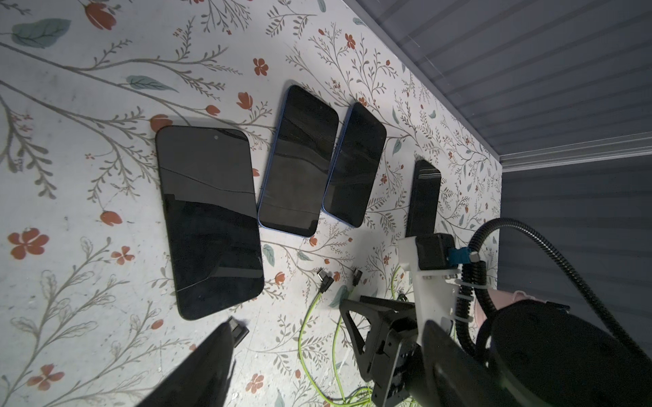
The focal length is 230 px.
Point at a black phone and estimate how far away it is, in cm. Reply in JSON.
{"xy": [204, 157], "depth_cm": 19.1}
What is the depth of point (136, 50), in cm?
17.2
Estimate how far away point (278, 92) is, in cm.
24.2
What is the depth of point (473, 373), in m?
0.066
